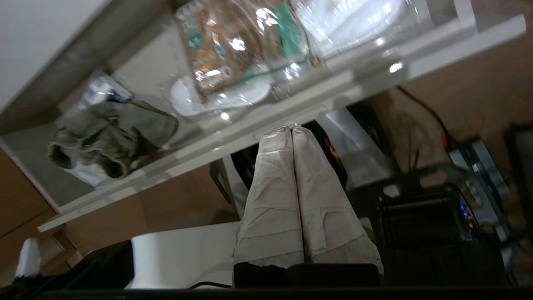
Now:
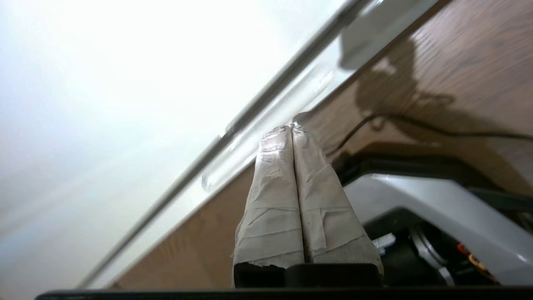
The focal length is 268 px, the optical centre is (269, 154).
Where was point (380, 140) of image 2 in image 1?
hidden
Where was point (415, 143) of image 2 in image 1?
hidden
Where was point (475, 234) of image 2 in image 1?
[344, 128]
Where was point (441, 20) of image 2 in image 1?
out of view
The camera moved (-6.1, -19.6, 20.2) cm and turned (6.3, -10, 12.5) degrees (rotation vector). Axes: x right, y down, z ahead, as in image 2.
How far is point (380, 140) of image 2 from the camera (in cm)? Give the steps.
In image 1: hidden, so can't triangulate
Depth: about 72.1 cm
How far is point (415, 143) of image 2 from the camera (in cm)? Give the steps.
In image 1: hidden, so can't triangulate
Depth: about 69.1 cm
